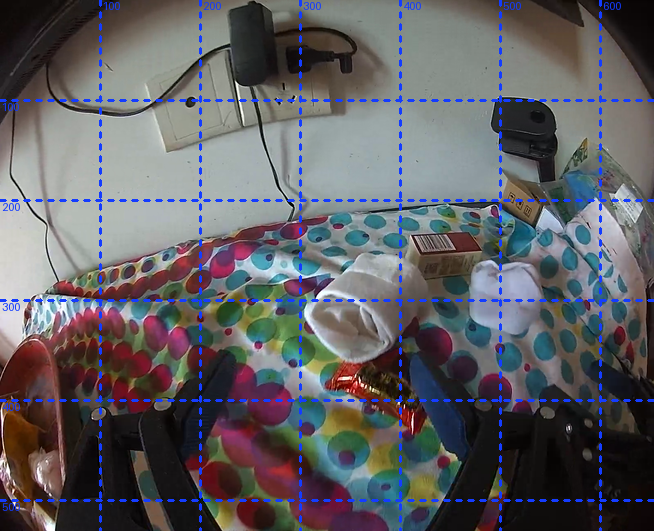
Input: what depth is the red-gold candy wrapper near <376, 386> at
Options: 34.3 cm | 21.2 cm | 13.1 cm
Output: 13.1 cm
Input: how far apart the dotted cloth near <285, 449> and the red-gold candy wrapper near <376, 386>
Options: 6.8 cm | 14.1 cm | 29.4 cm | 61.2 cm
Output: 6.8 cm
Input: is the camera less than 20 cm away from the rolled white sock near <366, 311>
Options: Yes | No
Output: Yes
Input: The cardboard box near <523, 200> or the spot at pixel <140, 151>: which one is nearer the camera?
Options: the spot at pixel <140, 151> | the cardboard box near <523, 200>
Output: the spot at pixel <140, 151>
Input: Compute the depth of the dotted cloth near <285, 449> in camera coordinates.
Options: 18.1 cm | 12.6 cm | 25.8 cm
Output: 12.6 cm
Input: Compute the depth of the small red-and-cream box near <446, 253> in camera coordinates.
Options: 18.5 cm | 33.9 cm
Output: 18.5 cm
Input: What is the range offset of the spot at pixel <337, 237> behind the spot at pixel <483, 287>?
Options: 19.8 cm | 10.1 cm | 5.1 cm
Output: 10.1 cm
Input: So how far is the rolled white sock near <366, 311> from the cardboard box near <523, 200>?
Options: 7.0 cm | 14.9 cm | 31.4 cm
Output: 31.4 cm
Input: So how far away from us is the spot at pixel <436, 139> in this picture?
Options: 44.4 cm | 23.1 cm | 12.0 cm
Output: 23.1 cm
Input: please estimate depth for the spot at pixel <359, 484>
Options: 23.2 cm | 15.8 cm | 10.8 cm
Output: 10.8 cm
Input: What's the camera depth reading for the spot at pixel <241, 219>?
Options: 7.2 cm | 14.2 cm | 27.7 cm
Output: 27.7 cm
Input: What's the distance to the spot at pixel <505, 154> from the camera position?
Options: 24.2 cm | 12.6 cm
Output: 24.2 cm
